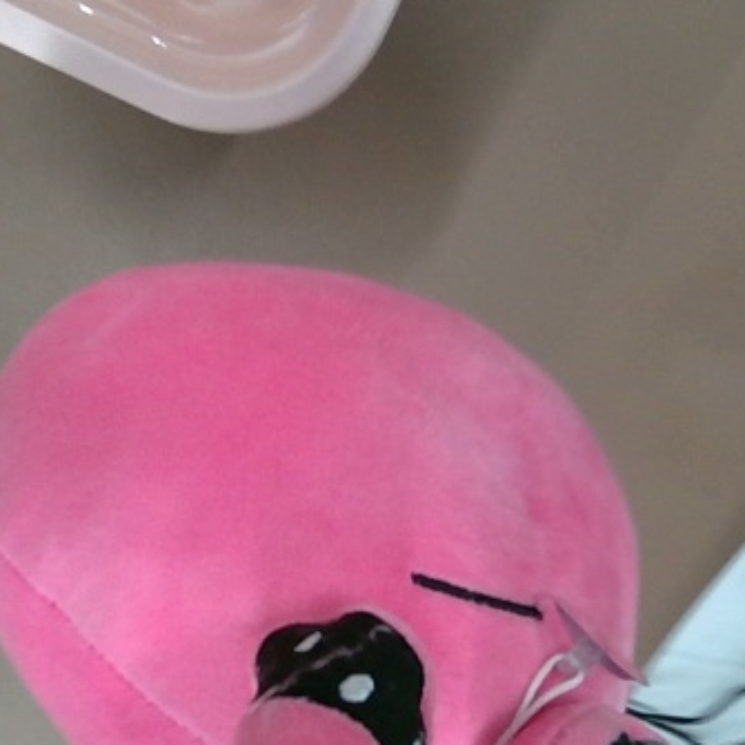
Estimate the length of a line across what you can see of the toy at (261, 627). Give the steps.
True span ≈ 14.5 cm
Opposite edges: (29, 684), (632, 537)
Apparent span = √((632 - 29)² + (684 - 537)²) = 621 px
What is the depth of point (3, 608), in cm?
19.8
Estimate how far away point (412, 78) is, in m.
0.424
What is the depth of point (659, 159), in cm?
46.8
